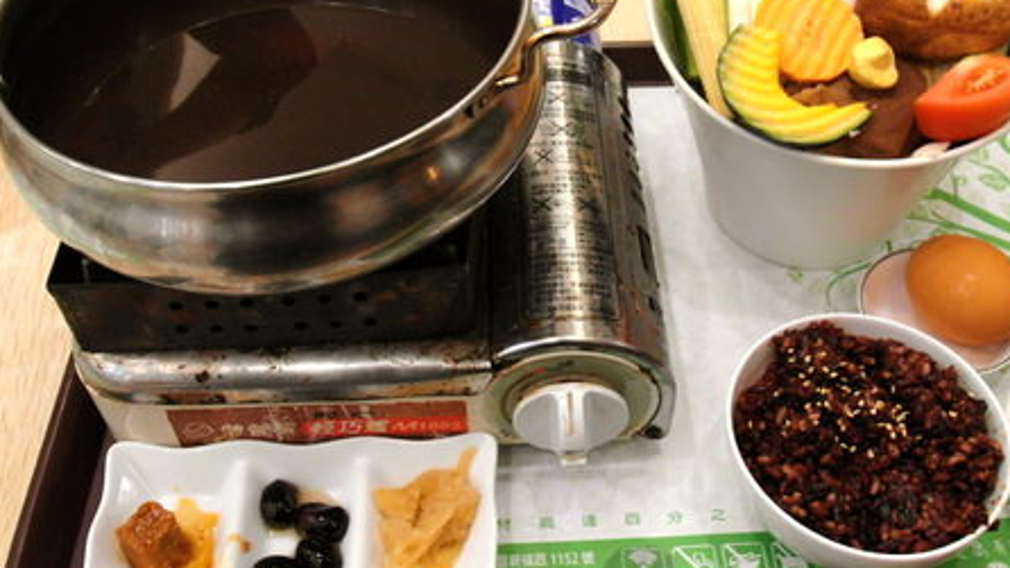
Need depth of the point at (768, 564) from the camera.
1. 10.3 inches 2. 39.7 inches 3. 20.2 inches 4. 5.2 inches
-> 3.
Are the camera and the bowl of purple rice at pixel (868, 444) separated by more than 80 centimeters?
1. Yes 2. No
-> 2.
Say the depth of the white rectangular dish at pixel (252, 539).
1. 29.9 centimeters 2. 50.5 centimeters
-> 2.
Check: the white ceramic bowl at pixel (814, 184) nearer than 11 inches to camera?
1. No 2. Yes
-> 1.
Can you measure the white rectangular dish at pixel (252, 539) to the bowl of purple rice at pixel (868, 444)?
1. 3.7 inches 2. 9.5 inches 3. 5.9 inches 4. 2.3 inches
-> 2.
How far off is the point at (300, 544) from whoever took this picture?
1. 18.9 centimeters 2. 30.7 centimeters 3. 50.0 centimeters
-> 3.
